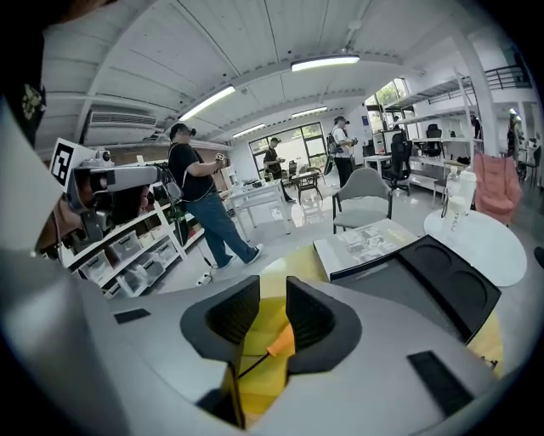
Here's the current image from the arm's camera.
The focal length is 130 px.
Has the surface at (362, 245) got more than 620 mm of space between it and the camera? No.
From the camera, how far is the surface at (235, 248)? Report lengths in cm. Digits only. 144.1
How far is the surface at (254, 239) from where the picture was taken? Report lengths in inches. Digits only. 86.5
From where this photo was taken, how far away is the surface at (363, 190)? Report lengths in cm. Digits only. 110.3
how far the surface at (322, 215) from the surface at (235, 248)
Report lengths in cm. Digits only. 164.9
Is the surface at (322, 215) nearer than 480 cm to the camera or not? Yes.
